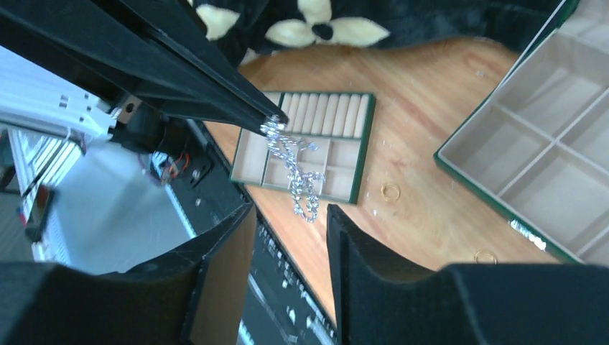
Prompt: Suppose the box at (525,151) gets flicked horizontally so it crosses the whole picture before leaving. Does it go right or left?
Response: left

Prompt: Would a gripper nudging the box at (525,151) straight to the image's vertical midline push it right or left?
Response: left

